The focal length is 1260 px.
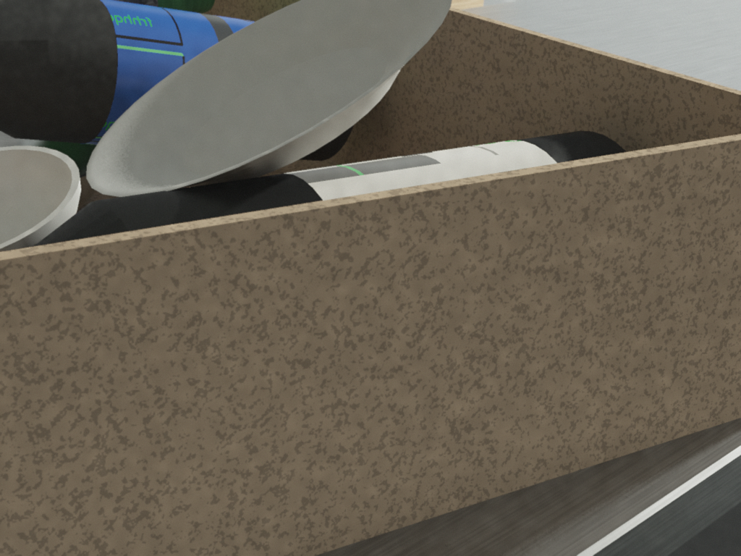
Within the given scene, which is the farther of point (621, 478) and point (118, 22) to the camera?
point (118, 22)

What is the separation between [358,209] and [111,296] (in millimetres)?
79

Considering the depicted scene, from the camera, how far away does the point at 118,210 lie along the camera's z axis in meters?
0.446

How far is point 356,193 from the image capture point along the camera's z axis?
0.484 m

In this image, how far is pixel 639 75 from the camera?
1.868 ft

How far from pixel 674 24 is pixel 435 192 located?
1031 mm

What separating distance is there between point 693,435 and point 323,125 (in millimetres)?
190

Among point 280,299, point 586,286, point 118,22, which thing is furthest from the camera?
point 118,22

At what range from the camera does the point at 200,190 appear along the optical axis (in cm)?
47.0

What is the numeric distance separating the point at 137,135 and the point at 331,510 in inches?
8.98

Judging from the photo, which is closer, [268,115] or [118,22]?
[268,115]

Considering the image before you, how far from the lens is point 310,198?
47.6 centimetres

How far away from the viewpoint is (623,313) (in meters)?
0.453

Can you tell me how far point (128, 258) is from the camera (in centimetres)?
33.8

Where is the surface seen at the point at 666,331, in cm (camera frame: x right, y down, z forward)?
(11.0, 2.0, 46.9)

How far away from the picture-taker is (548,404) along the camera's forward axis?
44.8 centimetres

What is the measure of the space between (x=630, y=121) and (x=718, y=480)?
0.587 ft

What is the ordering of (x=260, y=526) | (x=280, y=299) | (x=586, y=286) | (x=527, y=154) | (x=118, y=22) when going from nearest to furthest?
(x=280, y=299)
(x=260, y=526)
(x=586, y=286)
(x=527, y=154)
(x=118, y=22)

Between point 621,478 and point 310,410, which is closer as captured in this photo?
point 310,410

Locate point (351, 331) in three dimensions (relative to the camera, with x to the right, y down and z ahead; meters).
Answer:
(-0.006, 0.017, 0.388)

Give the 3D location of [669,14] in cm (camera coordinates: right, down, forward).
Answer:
(33.3, -29.4, 140.4)

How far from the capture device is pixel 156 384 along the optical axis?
356mm
